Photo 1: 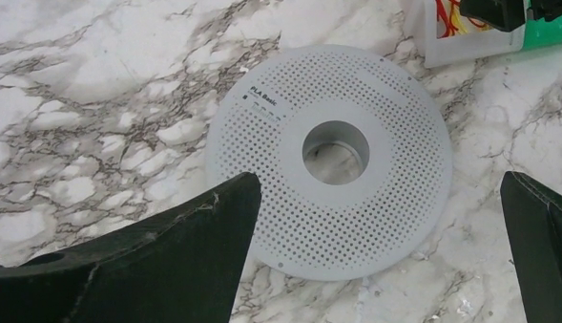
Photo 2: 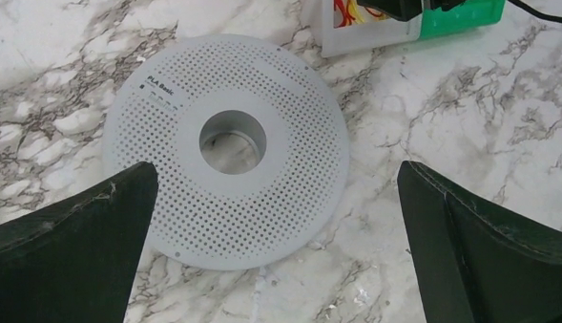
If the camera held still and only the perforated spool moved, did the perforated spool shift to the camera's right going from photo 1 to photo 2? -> no
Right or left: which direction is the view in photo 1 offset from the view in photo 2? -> left
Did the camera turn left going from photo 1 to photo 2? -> no
